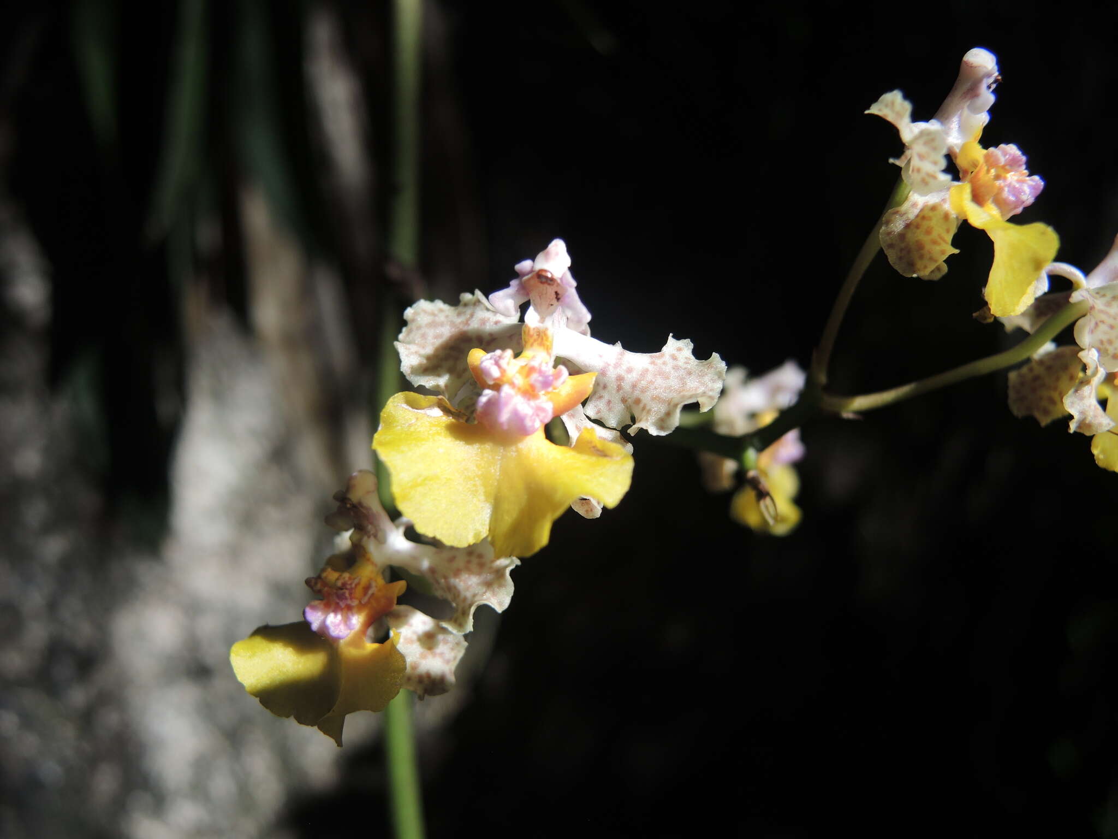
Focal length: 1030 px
Operator: How far does the camera sit from the yellow lip petal at pixel 489,476 in cm?
Robot: 6.4 cm
Operator: Would you say the yellow orchid blossom at pixel 361,602 lies more than 4 cm from where the camera is? (Y/N)
Robot: Y
Operator: Is the spot at 415,416 nearer than 9.7 cm to the camera or not? (Y/N)
Robot: Y
